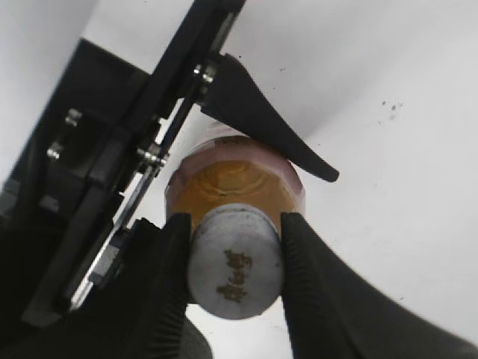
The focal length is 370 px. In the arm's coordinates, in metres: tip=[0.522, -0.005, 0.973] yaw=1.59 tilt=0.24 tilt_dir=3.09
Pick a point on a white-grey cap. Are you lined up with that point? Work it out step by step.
White-grey cap: at (235, 262)
Going straight down, the gripper lands at: (237, 242)
Error right in the picture ≈ -0.001 m
Error up in the picture ≈ 0.002 m
Picture right, in the arm's axes = (cos(yaw), sin(yaw)) = (cos(1.59), sin(1.59)) = (-0.019, 1.000)
Picture up, in the arm's axes = (-sin(yaw), cos(yaw)) = (-1.000, -0.019)
Move = error right × picture right + error up × picture up = -0.001 × (-0.019, 1.000) + 0.002 × (-1.000, -0.019) = (-0.002, -0.001) m
Goal = tip + move = (0.522, -0.005) + (-0.002, -0.001) = (0.520, -0.006) m
Distance to move = √((-0.002)² + (-0.001)²) = 0.002 m
Lined up (within 0.02 m)? 0.002 < 0.02, so yes
